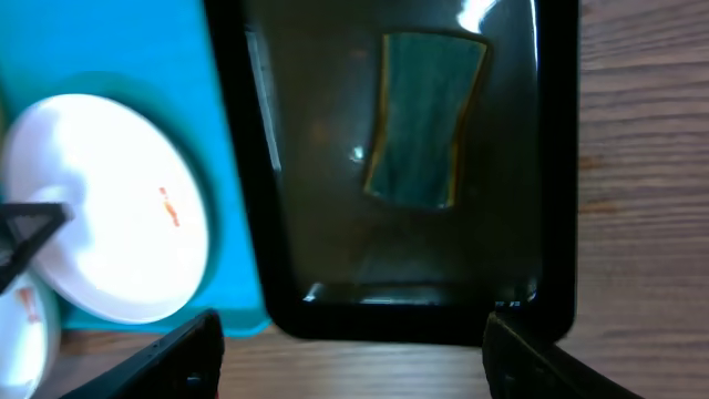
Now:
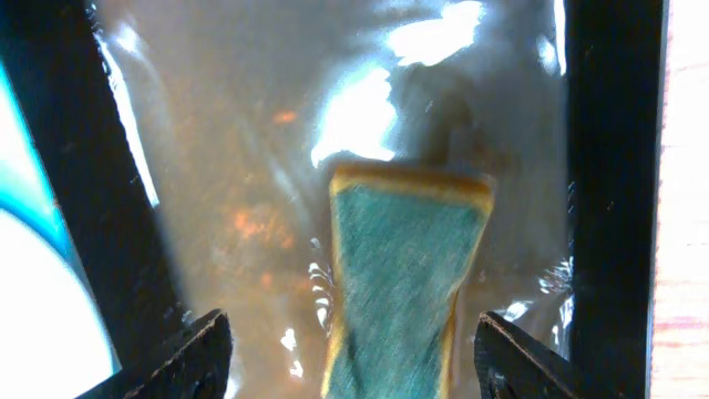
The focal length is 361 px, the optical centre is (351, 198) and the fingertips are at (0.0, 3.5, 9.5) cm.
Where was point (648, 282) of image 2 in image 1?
[576, 105]
